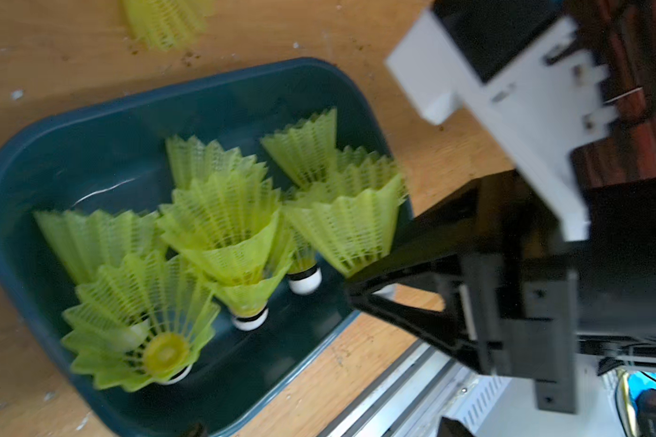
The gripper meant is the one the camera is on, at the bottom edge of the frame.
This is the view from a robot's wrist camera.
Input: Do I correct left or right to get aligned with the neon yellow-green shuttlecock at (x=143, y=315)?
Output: left
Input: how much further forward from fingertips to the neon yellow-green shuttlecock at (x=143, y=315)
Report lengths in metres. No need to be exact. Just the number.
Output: 0.08
